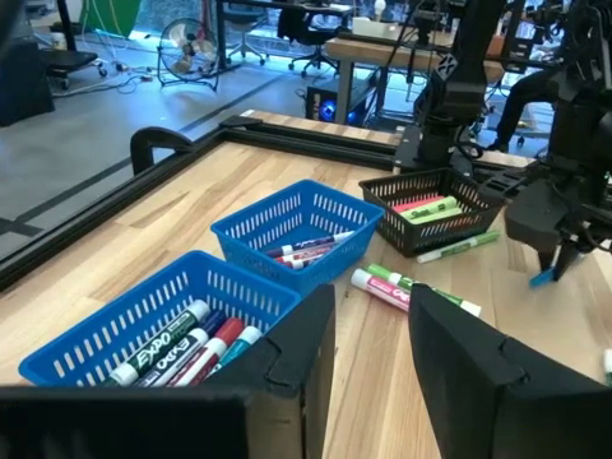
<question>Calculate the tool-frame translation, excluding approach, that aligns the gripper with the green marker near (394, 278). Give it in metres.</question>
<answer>right 0.047 metres and down 0.128 metres</answer>
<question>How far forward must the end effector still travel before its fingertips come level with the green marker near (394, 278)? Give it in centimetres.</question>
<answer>27.7 centimetres</answer>
